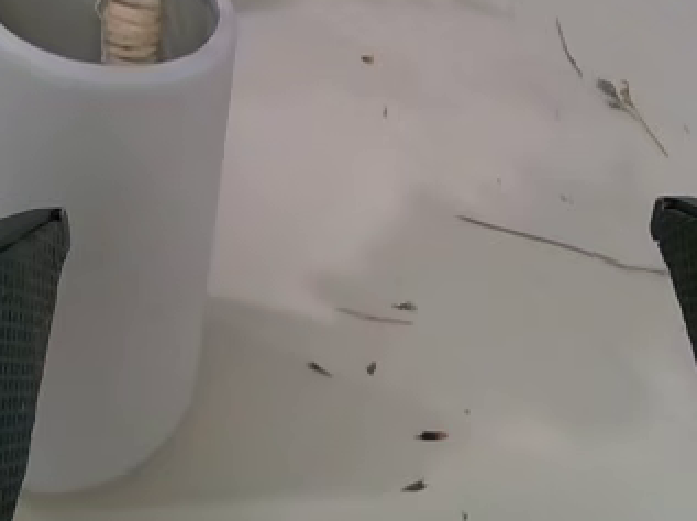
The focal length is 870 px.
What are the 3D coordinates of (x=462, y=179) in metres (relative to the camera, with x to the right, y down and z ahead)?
(0.049, -0.036, 0.377)

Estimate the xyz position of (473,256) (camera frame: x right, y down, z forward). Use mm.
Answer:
(49, -3, 347)

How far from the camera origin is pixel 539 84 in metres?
0.45

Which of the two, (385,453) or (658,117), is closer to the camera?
(385,453)

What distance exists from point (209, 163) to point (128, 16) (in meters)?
0.04

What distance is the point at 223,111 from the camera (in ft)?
0.62

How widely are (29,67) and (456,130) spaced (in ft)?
0.87

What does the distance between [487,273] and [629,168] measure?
0.12 m

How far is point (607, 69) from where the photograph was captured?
48.8cm

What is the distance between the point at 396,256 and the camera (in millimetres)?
334

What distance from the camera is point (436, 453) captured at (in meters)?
0.28

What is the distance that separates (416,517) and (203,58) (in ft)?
0.51

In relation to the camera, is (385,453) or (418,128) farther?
(418,128)

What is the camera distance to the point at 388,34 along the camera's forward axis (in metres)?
0.44

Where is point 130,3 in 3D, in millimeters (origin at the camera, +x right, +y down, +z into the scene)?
(-50, -59, 192)

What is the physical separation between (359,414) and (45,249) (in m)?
0.20

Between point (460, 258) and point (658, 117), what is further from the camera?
point (658, 117)

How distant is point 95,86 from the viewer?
0.16 metres

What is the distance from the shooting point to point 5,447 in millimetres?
83

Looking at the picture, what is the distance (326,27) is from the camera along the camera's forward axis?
42.8 centimetres

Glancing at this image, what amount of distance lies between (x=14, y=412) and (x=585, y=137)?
383 millimetres
